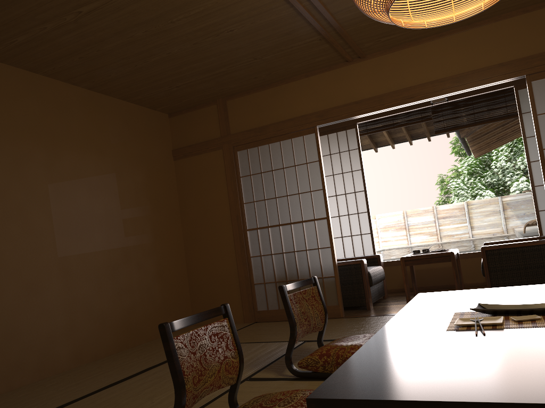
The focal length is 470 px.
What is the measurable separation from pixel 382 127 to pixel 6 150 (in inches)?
174

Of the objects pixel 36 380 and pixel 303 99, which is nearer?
pixel 36 380

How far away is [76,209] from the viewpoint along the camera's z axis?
13.7ft

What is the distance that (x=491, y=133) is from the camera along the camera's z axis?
331 inches

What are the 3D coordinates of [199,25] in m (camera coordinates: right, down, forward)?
(-0.55, -1.41, 3.54)

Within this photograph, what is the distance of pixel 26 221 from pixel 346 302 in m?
3.13

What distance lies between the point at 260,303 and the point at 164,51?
5340mm

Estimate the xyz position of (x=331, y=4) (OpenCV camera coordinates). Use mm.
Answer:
(439, -1548, 3491)

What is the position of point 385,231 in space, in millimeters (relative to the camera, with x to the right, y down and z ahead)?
(2915, 479, 12218)

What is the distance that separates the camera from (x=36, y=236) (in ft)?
12.4

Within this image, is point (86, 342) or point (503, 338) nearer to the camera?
point (503, 338)

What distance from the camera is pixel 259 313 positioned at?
5.07 m

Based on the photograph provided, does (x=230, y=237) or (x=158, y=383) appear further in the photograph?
(x=230, y=237)

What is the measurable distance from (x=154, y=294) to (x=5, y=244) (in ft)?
5.57

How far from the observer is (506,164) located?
14.7 meters

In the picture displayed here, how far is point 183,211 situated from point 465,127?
11.7ft

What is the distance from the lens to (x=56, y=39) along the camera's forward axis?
346 cm

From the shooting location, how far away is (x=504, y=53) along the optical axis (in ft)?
13.3

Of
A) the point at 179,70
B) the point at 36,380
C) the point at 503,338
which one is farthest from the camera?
the point at 179,70

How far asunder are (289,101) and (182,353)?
3557 mm

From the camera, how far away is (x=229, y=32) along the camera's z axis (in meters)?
3.72

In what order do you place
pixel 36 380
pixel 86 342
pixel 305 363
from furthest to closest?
pixel 86 342 → pixel 36 380 → pixel 305 363

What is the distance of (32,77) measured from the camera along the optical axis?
397 cm
